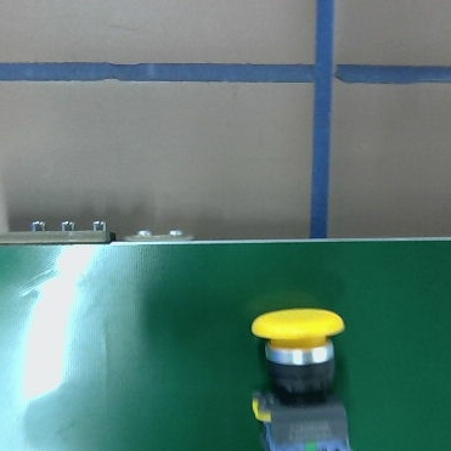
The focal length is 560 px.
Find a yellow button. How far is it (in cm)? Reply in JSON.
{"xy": [298, 327], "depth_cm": 25.8}
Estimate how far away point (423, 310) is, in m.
0.268
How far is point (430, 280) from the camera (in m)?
0.267
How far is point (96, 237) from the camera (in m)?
0.261
